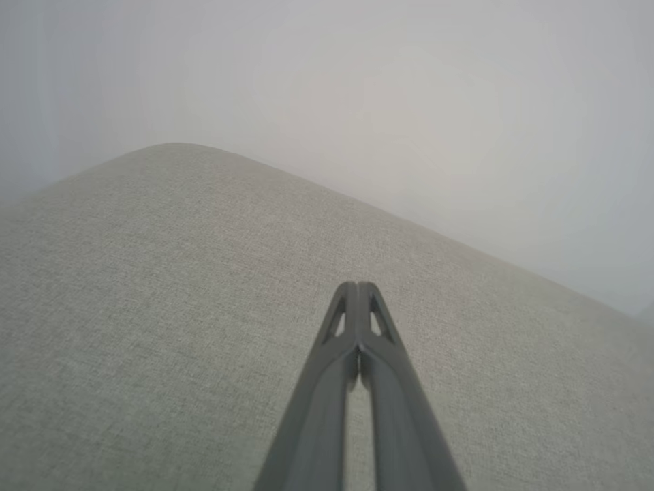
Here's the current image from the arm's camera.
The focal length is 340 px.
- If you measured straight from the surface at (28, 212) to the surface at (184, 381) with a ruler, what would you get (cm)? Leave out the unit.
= 20.1
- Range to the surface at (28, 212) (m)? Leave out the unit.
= 0.280
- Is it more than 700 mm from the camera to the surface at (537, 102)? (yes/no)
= no
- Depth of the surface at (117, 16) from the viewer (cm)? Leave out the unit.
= 58.2
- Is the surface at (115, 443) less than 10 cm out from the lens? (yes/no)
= no
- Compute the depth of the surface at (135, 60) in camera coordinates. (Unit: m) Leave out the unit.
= 0.618
